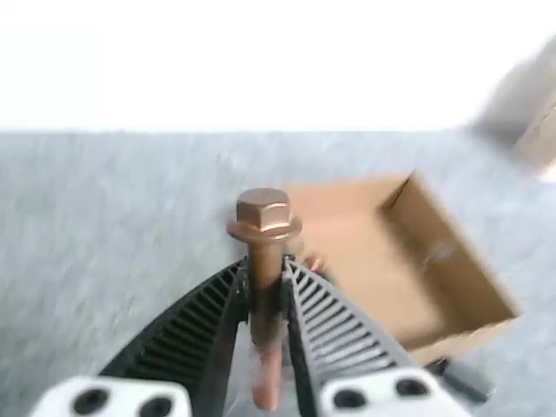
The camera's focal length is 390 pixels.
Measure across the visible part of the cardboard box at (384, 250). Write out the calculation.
Real size ≈ 16.6 cm
Edges: (333, 184), (463, 351)
Size in the image = sqrt((463 - 333)^2 + (351 - 184)^2) = 212 px
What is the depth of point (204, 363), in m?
0.087
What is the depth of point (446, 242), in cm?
34.3
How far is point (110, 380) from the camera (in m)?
0.076
